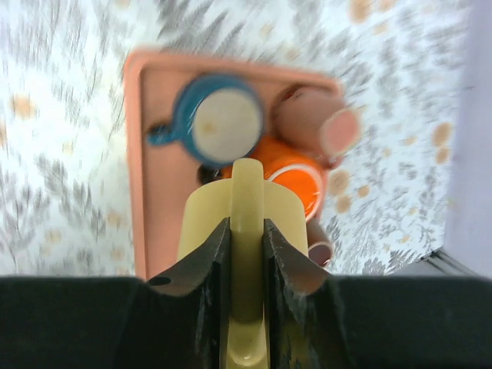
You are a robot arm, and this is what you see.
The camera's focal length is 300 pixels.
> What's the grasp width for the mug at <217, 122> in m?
Roughly 0.079 metres
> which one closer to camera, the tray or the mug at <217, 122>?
The mug
